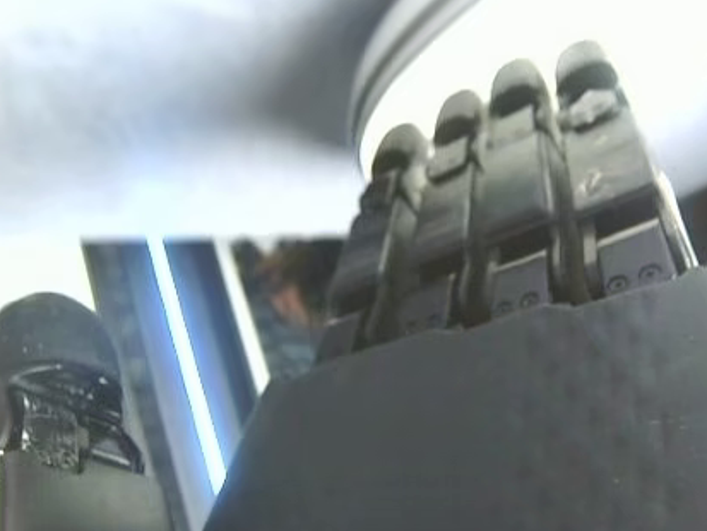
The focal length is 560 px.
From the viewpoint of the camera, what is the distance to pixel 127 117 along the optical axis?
214 mm

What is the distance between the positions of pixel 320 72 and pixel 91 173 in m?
0.104

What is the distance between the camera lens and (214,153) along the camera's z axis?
0.263 m

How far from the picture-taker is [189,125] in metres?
0.233

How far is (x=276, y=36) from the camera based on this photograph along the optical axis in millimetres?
198

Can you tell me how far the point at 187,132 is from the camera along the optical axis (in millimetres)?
237

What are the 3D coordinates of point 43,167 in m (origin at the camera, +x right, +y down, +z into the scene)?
(-0.118, -0.038, 0.225)

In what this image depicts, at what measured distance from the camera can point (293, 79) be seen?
0.742 feet

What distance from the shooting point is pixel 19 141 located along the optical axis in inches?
8.06

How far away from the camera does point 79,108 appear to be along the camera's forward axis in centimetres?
19.9

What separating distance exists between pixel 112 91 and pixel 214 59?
3.6cm

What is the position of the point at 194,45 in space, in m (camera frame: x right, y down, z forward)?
(-0.052, -0.073, 0.189)

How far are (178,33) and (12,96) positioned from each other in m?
0.055

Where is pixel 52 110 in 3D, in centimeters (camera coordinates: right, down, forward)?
(-10.0, -5.2, 19.5)

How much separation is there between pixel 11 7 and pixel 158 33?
0.040 m

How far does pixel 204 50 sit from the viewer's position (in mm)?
192
